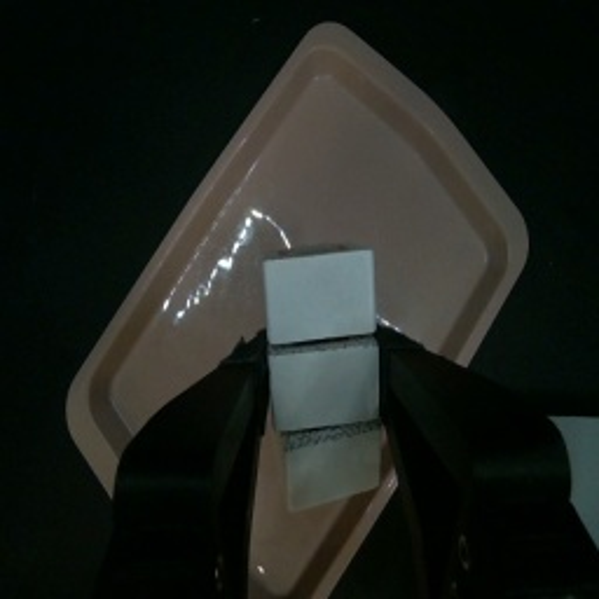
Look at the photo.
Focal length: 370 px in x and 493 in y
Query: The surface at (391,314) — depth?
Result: About 0.180 m.
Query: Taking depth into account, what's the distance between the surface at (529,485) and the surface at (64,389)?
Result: About 0.204 m.
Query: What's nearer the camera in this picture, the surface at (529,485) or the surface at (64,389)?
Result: The surface at (529,485).
